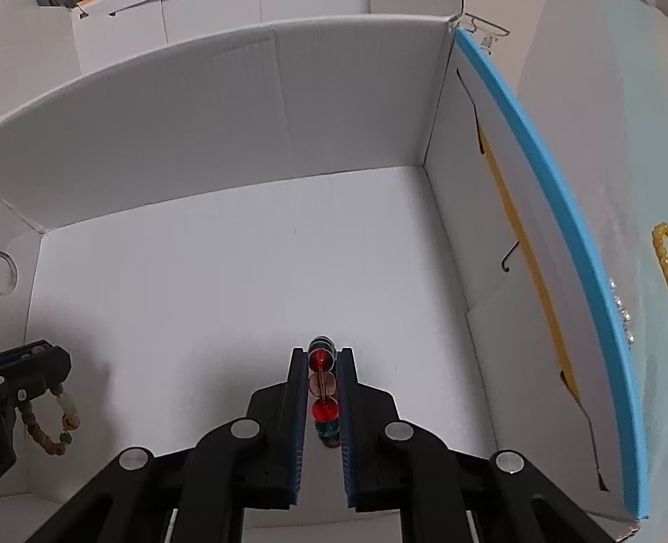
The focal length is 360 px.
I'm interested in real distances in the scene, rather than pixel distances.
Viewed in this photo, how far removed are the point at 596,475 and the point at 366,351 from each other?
140 mm

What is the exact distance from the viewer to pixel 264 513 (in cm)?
16.5

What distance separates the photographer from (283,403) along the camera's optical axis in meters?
0.09

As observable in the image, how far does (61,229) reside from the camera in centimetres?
24.0

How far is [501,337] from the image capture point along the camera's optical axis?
0.541ft

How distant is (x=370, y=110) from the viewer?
0.20 meters

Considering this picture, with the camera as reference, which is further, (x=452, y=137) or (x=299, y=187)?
(x=299, y=187)

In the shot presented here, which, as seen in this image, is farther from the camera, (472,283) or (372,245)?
(372,245)

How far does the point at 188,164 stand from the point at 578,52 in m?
0.54

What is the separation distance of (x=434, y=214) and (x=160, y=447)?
0.760ft

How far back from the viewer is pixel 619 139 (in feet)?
0.92

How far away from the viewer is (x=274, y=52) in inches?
6.12

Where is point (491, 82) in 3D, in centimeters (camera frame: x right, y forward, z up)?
(6.9, 13.0, 8.2)

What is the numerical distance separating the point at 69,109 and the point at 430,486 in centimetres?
23.7

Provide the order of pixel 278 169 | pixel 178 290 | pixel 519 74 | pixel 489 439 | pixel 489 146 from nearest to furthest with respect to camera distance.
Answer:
pixel 489 146
pixel 489 439
pixel 178 290
pixel 278 169
pixel 519 74

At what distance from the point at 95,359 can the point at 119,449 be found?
0.207 ft

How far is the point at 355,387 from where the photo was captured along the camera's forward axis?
10.0 cm

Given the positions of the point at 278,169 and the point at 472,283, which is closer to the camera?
the point at 472,283

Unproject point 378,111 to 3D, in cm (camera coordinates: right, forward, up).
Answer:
(2.7, 20.1, 9.7)

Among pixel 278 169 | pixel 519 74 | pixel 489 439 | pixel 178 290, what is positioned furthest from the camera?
pixel 519 74

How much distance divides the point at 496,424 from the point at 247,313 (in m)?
0.16

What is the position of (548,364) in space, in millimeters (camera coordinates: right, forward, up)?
(86, 122, -37)

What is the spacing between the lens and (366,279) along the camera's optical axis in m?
0.22
